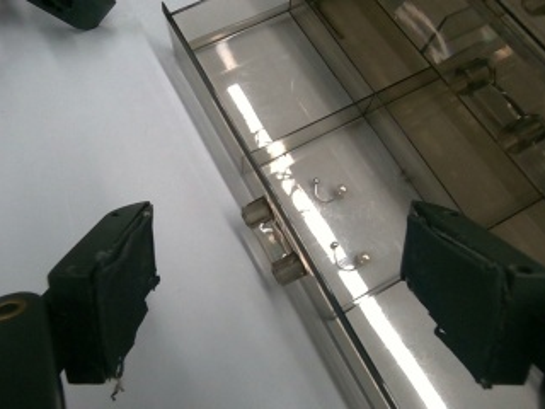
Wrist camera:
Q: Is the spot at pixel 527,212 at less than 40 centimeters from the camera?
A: yep
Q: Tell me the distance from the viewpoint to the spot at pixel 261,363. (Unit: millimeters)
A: That's 145 millimeters.
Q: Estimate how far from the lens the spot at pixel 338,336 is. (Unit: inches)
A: It's 5.9 inches away.
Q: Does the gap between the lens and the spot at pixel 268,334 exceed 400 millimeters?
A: nope
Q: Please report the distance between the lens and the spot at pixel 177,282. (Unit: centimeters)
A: It's about 15.1 centimeters away.
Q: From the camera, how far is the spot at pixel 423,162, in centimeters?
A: Roughly 17.7 centimeters.
